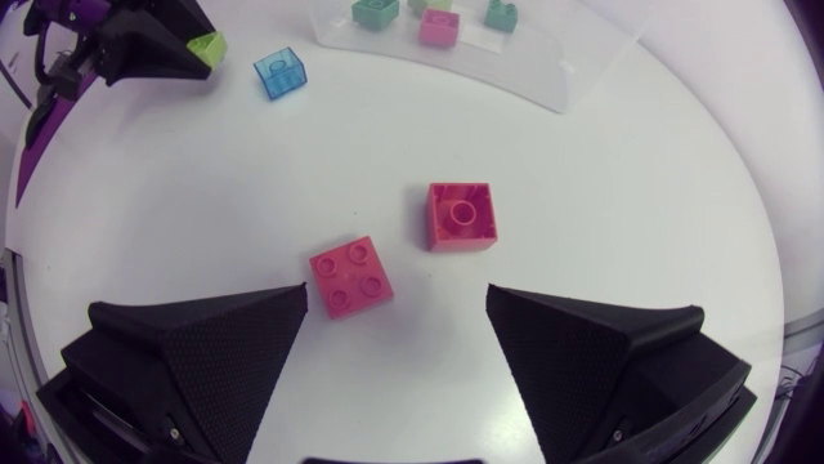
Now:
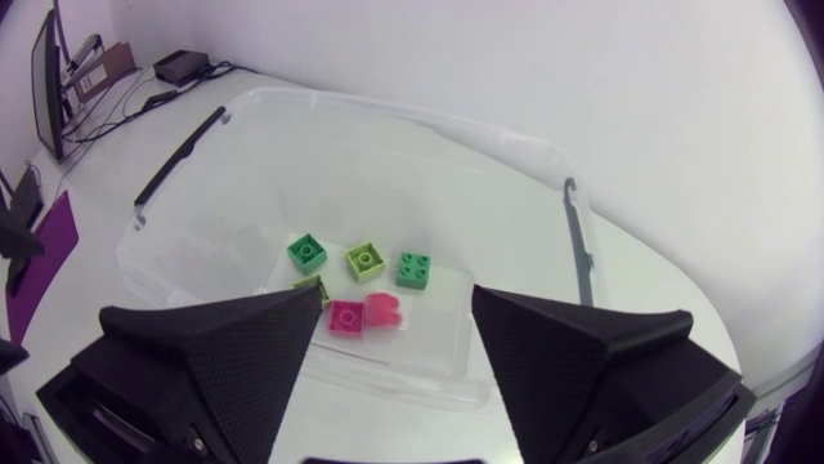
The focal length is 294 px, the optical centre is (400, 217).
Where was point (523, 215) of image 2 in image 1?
out of view
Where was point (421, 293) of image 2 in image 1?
[510, 36]
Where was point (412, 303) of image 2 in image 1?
[502, 40]
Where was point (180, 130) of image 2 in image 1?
out of view
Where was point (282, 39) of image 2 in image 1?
out of view
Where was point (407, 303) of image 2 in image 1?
[497, 39]
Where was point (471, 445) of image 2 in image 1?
[588, 180]
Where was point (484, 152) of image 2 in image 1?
out of view
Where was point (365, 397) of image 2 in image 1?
[458, 96]
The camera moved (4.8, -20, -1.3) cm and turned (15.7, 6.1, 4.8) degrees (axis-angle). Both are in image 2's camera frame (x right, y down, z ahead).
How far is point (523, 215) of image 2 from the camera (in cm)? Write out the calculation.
Same point in image 1: out of view, so can't triangulate
Depth ≈ 24.2 cm
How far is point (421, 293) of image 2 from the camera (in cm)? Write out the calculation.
Same point in image 1: (510, 36)
Lens distortion: too large to triangulate
Depth ≈ 30.7 cm
